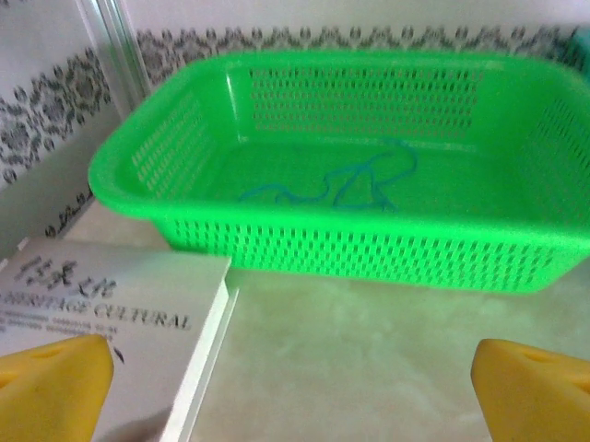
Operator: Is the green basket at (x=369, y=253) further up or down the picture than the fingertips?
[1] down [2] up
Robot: [2]
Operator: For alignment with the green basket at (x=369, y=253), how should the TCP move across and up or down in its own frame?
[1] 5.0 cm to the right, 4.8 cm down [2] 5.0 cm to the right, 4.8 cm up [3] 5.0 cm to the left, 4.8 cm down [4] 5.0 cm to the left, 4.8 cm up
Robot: [1]
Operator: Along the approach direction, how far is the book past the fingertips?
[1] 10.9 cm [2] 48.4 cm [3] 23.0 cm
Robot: [1]
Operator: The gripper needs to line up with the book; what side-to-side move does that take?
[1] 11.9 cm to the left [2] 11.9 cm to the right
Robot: [1]
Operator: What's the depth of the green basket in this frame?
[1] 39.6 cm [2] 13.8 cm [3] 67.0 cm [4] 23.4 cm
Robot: [4]
